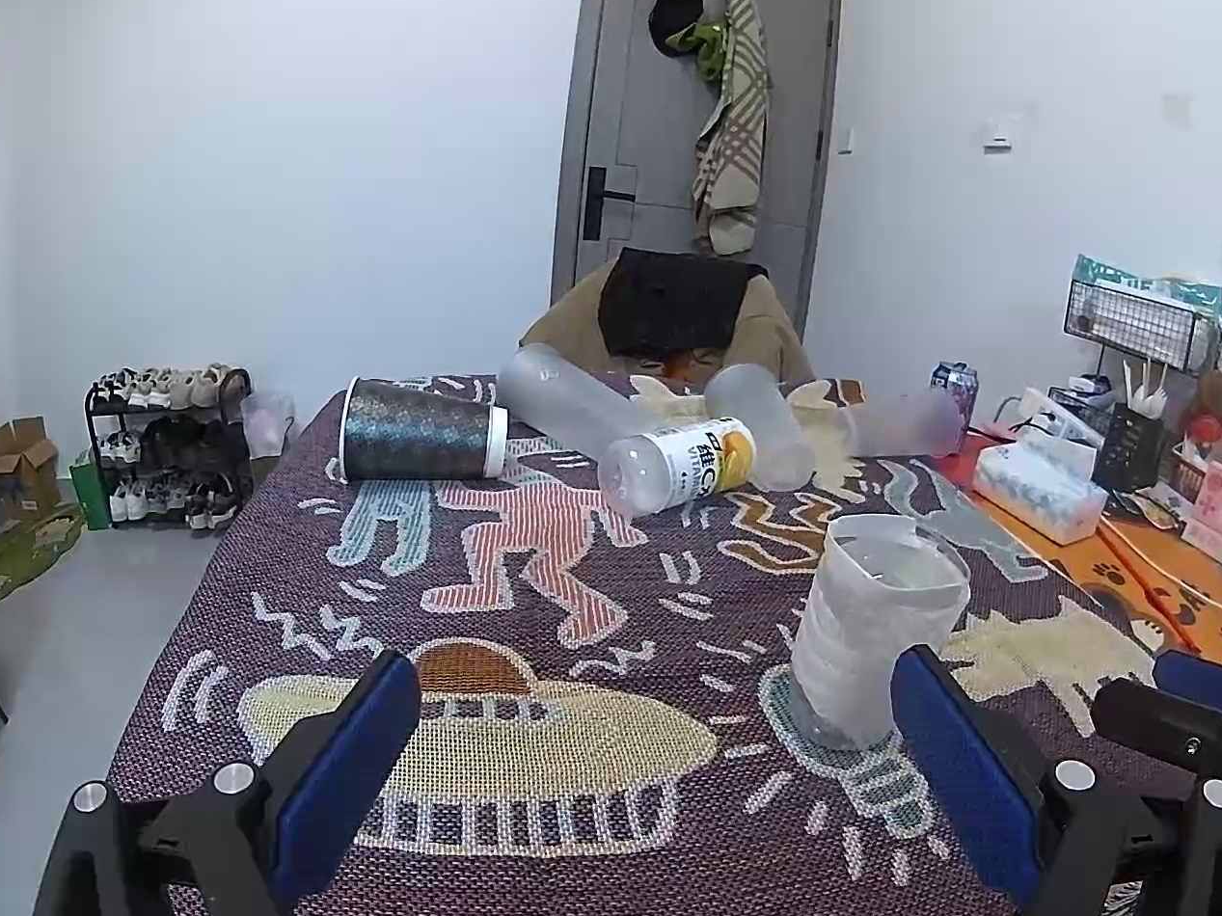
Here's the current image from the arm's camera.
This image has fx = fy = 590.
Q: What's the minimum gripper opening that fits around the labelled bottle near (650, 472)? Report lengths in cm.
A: ~6 cm
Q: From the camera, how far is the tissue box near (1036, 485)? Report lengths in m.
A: ~0.52 m
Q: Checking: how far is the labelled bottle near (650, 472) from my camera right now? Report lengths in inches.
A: ~17 in
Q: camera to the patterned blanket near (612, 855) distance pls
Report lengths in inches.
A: ~8 in
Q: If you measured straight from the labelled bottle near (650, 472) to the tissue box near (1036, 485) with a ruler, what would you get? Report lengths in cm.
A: ~41 cm
